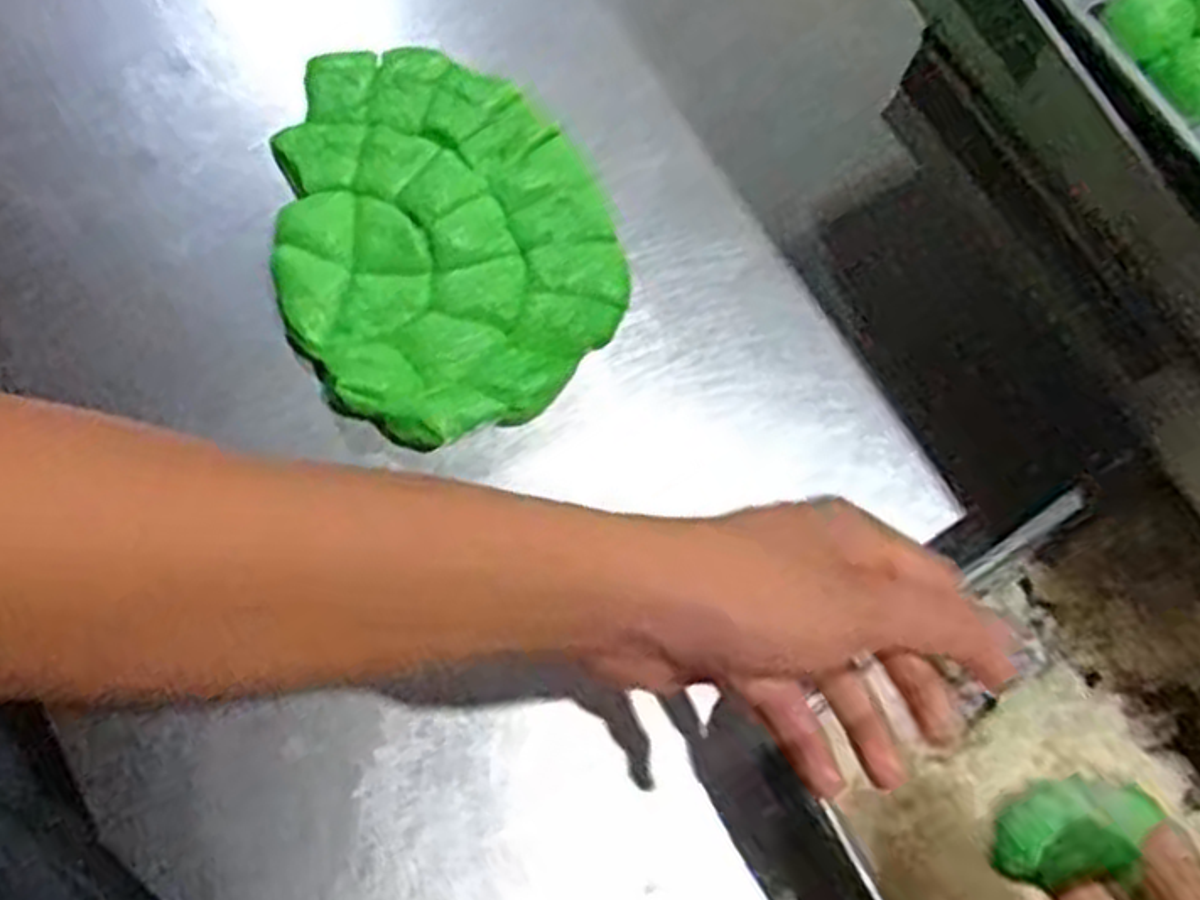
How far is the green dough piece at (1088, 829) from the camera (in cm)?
41.6
